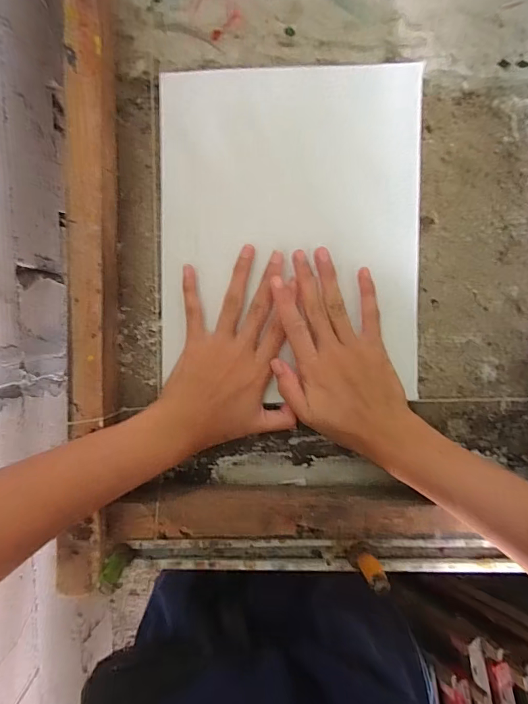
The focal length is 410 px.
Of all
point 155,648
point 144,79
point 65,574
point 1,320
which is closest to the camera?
point 65,574

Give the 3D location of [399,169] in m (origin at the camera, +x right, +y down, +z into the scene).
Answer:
(0.109, -0.149, 0.343)

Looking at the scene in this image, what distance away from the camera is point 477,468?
0.978 ft

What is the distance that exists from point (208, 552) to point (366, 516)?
13.1cm

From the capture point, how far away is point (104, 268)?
0.298 m

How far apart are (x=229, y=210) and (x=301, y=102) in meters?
0.105

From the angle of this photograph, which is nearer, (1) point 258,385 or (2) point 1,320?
(1) point 258,385

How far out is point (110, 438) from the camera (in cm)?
27.0

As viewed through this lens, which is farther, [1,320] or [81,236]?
[1,320]

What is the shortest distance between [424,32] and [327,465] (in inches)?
14.76

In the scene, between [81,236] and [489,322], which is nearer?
[81,236]

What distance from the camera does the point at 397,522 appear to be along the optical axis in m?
0.318

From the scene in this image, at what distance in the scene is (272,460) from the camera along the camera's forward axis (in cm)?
36.2

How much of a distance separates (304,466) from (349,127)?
0.286 metres

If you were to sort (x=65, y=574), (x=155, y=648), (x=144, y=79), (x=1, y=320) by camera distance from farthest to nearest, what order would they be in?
(x=1, y=320), (x=155, y=648), (x=144, y=79), (x=65, y=574)

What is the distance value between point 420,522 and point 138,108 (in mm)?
401

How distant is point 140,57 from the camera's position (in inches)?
13.13

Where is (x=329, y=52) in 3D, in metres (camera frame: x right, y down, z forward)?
(0.053, -0.251, 0.346)

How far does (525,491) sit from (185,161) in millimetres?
345

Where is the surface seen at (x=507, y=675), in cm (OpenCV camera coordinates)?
(47.5, 64.0, 85.5)

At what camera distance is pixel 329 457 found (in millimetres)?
365

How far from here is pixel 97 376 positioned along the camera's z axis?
0.298 meters

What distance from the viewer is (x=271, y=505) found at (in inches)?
12.30
